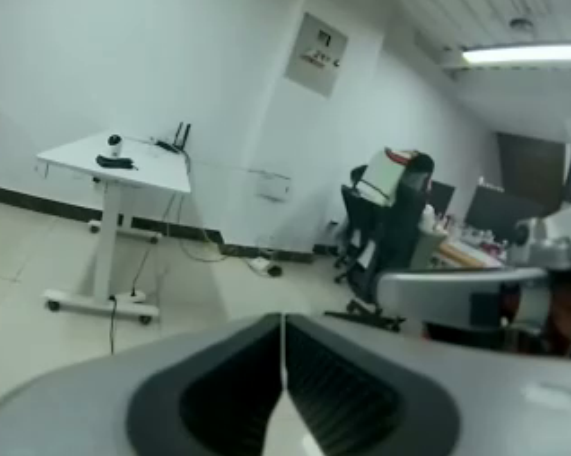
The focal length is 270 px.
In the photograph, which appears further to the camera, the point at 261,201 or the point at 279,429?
the point at 261,201

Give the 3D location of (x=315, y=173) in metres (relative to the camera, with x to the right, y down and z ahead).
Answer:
(0.258, -0.467, 2.273)

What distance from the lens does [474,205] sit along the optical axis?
6.568 ft

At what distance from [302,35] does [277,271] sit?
1.88 m

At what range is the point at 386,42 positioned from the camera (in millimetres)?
2274

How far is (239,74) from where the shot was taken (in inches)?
73.42

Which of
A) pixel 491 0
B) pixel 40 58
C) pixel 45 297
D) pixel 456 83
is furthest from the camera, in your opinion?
pixel 456 83

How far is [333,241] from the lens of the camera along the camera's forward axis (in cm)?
290.4

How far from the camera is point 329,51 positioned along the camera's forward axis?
1872 mm

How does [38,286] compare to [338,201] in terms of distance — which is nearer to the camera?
[38,286]

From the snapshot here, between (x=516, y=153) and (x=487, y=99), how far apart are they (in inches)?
71.84

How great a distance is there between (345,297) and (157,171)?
1741 millimetres

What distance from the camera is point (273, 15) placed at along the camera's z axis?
1762 millimetres

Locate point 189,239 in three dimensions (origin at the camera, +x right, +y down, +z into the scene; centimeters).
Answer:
(-80.3, 11.1, 219.7)

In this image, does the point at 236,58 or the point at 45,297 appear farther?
the point at 236,58

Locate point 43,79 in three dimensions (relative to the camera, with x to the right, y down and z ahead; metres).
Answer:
(-1.686, -0.969, 1.283)

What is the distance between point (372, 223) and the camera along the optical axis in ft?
5.38

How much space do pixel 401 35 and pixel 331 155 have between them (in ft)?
5.39

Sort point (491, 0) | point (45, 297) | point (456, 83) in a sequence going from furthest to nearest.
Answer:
point (456, 83) > point (491, 0) > point (45, 297)

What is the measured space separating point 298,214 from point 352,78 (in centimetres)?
128.6

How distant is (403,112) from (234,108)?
1.91 metres

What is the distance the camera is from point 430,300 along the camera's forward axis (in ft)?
0.49

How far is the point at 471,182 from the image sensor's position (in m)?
3.85
